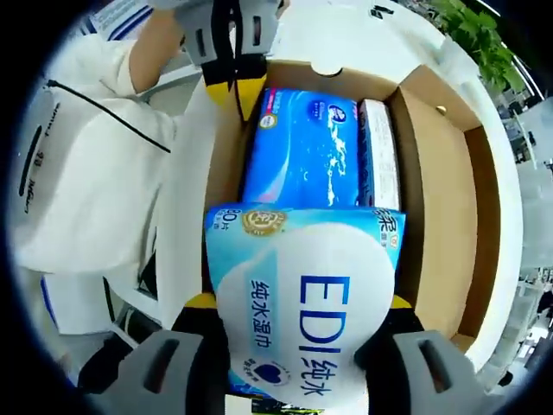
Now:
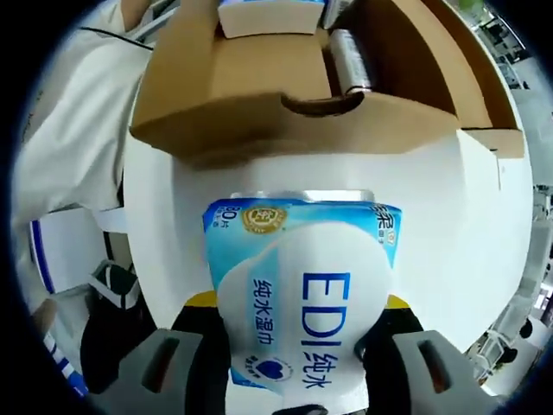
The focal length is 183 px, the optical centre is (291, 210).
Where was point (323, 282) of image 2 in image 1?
moved
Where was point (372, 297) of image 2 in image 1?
moved
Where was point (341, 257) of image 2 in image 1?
moved
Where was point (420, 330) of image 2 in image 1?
on the gripper
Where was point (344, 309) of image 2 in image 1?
moved
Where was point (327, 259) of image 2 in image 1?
moved
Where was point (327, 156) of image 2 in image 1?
hidden
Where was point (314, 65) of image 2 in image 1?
hidden
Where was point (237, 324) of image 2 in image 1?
moved
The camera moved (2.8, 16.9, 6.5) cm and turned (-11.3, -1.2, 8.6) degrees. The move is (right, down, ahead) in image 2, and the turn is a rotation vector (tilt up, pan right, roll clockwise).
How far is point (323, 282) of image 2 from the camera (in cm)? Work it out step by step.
In image 1: it moved, so can't triangulate
Estimated depth ≈ 6.2 cm
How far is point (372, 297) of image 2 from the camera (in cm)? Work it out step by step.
In image 1: it moved, so can't triangulate
Estimated depth ≈ 6.0 cm
